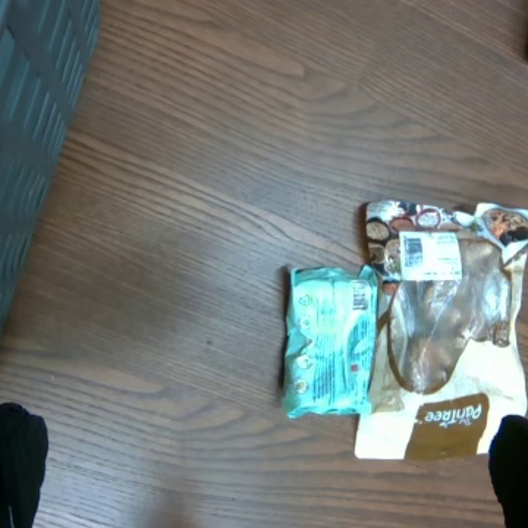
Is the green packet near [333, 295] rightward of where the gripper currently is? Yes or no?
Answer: Yes
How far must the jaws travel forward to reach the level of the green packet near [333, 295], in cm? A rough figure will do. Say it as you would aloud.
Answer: Twenty-six centimetres
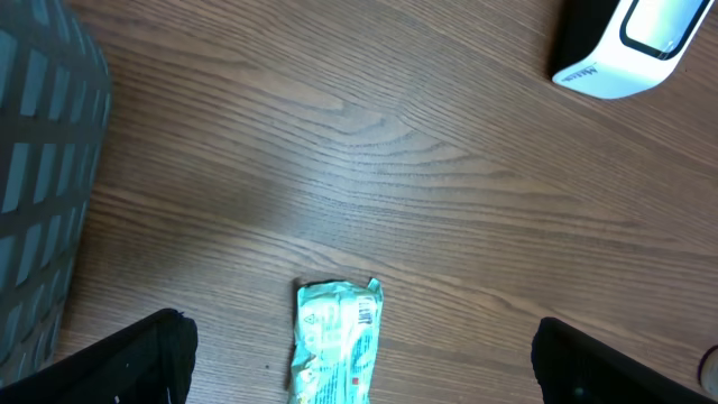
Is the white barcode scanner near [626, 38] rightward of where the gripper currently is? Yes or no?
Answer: Yes
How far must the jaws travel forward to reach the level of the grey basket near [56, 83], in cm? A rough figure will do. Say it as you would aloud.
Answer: Eight centimetres
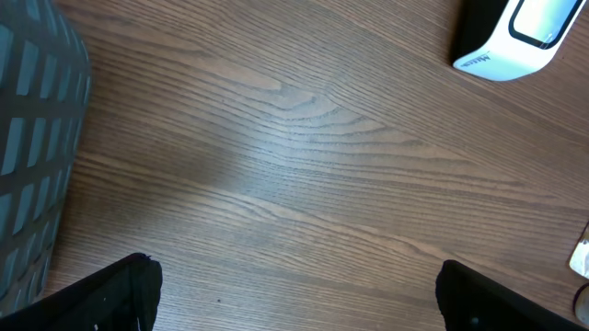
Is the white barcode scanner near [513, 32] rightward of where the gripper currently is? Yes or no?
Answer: Yes
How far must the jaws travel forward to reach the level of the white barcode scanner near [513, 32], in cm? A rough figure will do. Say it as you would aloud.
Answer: Twenty-six centimetres
